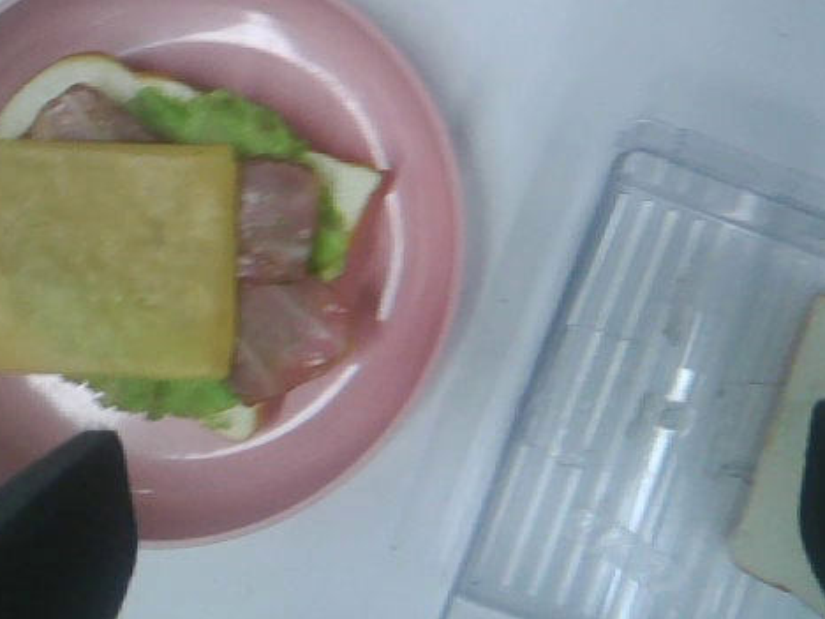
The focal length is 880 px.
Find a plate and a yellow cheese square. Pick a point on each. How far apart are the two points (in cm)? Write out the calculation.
Plate: pixel (212, 20), depth: about 32.9 cm
Yellow cheese square: pixel (106, 244), depth: about 30.3 cm
Gap across the image: about 8.8 cm
Depth gap = 32.9 - 30.3 = 2.6 cm
Total distance = sqrt(gap across the image^2 + depth gap^2) = sqrt(8.8^2 + 2.6^2) = 9.2 cm
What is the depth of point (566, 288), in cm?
34.9
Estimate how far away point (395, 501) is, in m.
0.343
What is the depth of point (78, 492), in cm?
10.3
